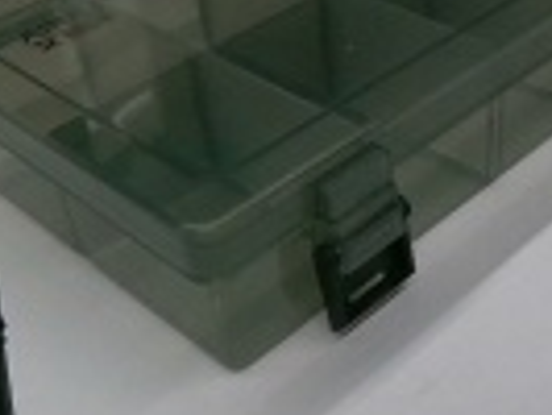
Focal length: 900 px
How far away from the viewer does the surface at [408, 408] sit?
Approximately 19.8 cm.
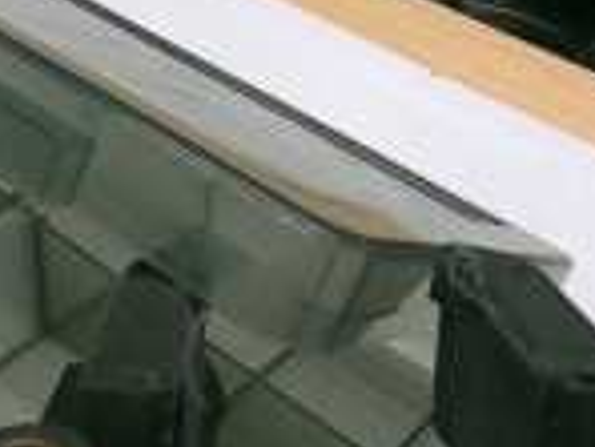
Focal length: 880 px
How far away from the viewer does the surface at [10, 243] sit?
Approximately 19.1 cm.
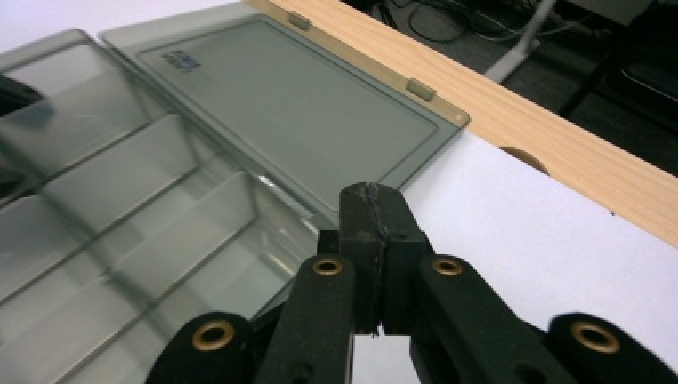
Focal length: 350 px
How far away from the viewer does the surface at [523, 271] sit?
Approximately 17.9 cm.
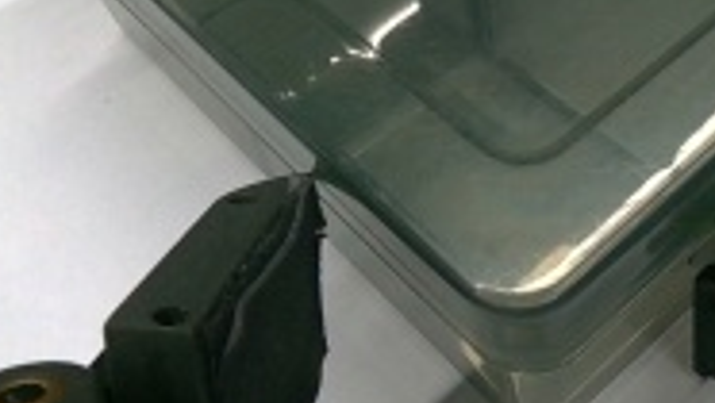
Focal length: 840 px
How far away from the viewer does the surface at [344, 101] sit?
Approximately 9.3 cm.
